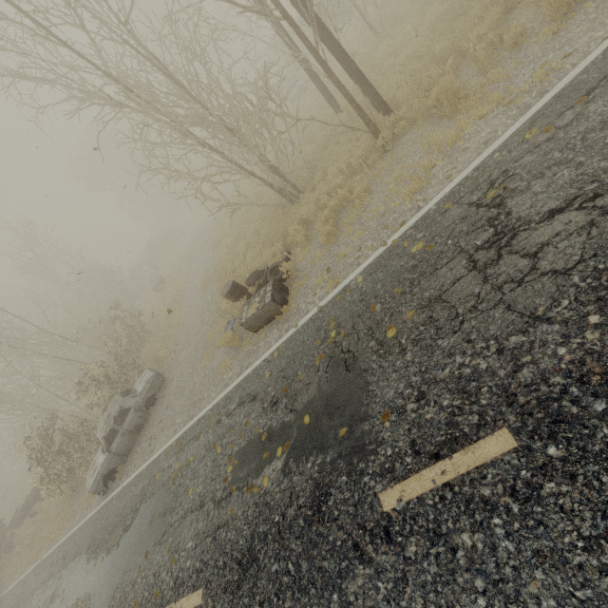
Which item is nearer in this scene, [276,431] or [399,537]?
[399,537]

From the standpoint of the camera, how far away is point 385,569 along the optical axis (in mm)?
2941

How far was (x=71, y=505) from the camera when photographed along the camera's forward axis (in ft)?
42.5

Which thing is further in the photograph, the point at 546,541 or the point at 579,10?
the point at 579,10

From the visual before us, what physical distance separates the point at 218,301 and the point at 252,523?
855 cm

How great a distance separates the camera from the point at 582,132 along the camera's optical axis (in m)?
3.68

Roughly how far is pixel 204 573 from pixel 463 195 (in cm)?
710

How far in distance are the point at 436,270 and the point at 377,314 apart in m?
1.07

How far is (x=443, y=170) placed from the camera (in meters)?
5.60

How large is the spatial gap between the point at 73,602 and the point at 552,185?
520 inches

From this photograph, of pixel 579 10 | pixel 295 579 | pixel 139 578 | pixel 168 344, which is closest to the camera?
pixel 295 579

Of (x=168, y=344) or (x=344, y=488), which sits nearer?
(x=344, y=488)

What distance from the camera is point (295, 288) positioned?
7.63m

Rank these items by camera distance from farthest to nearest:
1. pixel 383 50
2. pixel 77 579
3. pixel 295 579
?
1. pixel 383 50
2. pixel 77 579
3. pixel 295 579

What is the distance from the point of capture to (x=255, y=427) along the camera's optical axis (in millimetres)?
5652

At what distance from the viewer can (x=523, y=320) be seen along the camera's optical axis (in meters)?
3.10

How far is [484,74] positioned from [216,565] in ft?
32.9

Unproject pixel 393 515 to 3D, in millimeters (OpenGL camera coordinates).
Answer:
(919, -2165, -3113)

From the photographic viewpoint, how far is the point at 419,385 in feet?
11.8
